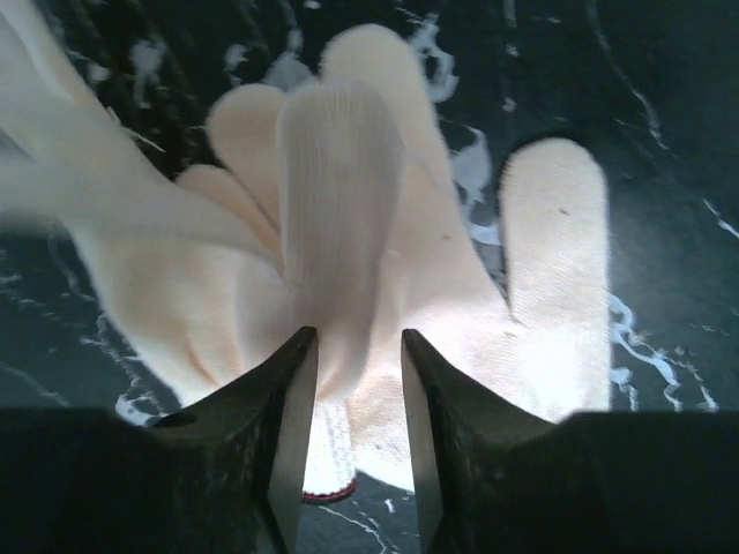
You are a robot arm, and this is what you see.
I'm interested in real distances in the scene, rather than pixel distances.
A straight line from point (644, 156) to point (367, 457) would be 14.2 cm long.
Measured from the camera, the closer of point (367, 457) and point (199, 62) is point (199, 62).
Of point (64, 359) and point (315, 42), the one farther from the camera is point (64, 359).
